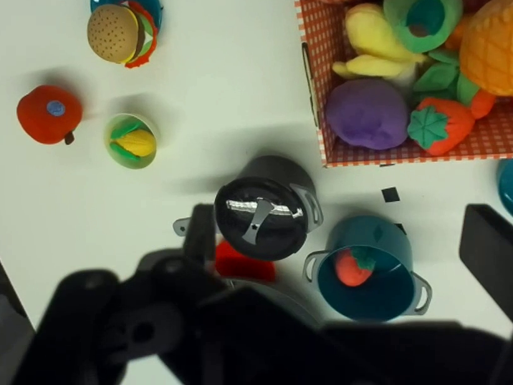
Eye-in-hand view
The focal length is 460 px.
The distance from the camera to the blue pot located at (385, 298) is 55.8 cm.
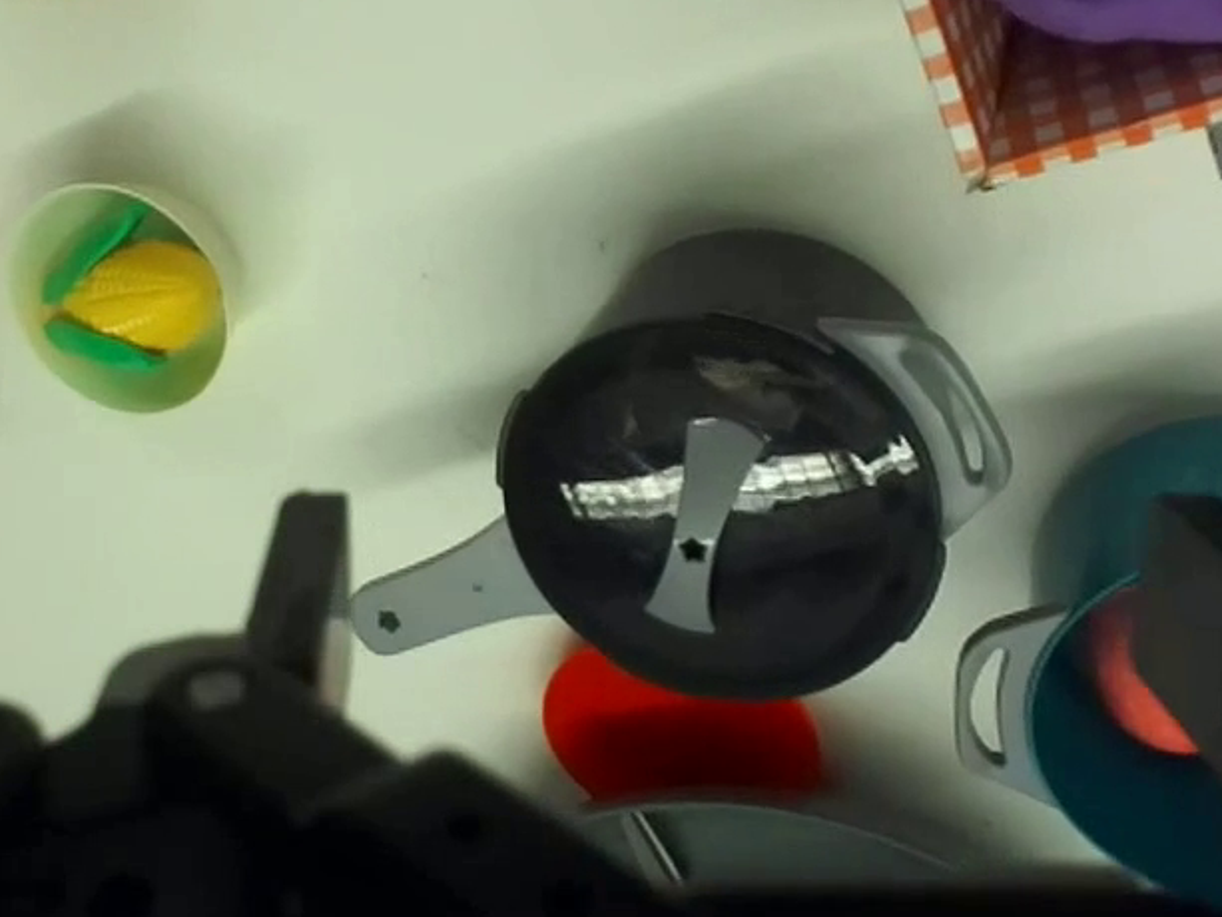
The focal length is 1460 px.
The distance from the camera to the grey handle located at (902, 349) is 34.8 cm.
